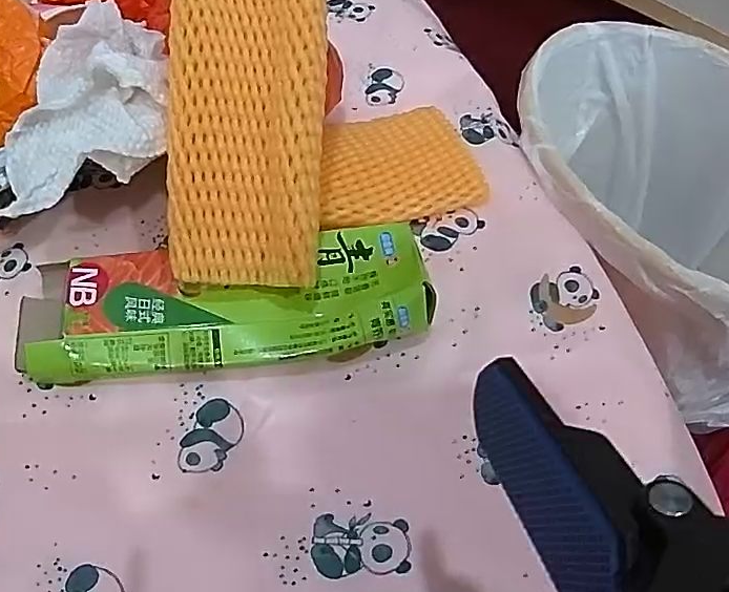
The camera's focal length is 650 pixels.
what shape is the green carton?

it's a long, rectangular box that's a bit squashed.

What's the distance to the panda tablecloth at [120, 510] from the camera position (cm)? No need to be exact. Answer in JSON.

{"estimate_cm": 22}

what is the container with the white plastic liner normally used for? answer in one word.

trash

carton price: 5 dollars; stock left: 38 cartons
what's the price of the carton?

5 dollars

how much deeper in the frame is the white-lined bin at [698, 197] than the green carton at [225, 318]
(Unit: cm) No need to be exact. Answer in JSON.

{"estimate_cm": 24}

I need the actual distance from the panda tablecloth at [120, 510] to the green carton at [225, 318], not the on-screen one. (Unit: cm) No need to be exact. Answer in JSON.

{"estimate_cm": 9}

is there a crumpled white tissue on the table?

yes, there is

